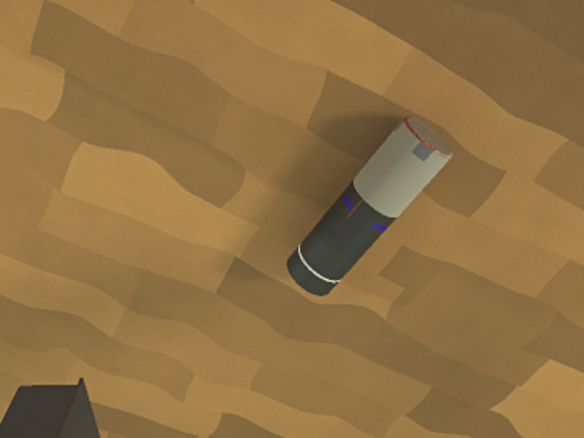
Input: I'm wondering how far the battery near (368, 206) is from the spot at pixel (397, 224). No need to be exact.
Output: Approximately 21 millimeters.
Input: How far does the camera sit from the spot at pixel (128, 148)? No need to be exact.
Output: Around 154 millimeters.
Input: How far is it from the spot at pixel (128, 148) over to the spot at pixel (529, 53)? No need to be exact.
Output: I get 99 millimeters.
